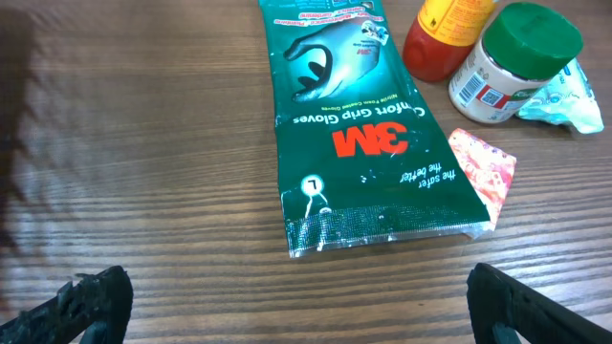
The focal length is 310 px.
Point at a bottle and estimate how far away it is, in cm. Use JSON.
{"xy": [530, 43], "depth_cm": 23.1}
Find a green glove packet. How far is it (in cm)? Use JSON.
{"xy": [375, 186], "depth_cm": 22.0}
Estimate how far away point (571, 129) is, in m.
0.308
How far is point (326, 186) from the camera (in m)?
0.218
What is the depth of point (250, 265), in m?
0.213
